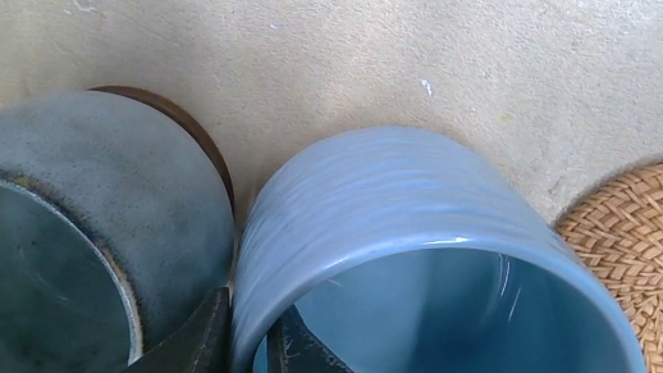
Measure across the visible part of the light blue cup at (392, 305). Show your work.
True size ≈ 7.6 cm
Endpoints: (234, 326), (597, 279)
Apparent size = √((597 - 234)² + (326 - 279)²) = 366 px
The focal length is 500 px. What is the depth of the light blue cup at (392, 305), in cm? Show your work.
Distance from the camera = focal length × true size / apparent size = 500 × 7.6 / 366 = 10.4 cm
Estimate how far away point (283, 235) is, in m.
0.124
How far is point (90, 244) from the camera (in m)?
0.114
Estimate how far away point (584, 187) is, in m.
0.181
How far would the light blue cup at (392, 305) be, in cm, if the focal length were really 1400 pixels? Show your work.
Distance from the camera = focal length × true size / apparent size = 1400 × 7.6 / 366 = 29.1 cm
